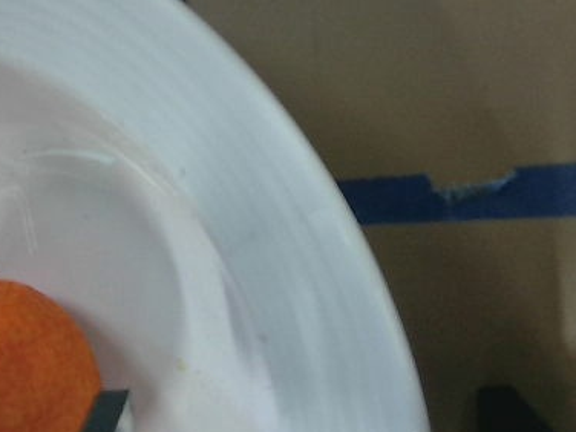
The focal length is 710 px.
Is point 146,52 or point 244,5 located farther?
point 244,5

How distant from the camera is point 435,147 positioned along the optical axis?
5.60 inches

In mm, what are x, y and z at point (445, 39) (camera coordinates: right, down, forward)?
(30, -34, 136)

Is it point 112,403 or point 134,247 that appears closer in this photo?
point 112,403

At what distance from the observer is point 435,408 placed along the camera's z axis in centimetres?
15.7

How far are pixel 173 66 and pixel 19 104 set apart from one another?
5.9 cm

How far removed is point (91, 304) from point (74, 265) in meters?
0.011

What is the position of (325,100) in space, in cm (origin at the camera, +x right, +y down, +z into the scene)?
(0.8, -2.5, 15.0)

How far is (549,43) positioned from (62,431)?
0.437 feet

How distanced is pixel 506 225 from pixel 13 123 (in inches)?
4.64

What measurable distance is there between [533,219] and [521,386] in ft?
0.113

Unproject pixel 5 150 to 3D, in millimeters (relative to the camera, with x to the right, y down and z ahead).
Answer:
(-74, -17, 184)

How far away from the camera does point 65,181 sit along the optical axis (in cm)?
18.0

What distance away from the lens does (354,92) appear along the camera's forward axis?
0.147 m

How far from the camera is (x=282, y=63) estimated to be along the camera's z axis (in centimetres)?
15.3

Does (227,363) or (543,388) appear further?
(227,363)

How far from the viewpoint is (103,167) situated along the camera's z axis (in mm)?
171

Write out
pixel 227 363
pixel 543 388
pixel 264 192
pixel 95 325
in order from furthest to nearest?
pixel 95 325, pixel 227 363, pixel 543 388, pixel 264 192

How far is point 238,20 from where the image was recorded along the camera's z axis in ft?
0.509

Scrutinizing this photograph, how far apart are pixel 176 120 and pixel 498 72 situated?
0.198 ft

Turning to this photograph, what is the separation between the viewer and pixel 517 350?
0.146 meters

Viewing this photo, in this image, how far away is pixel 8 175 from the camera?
189 millimetres

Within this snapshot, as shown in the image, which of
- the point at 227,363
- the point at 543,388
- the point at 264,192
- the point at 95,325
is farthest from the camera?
the point at 95,325
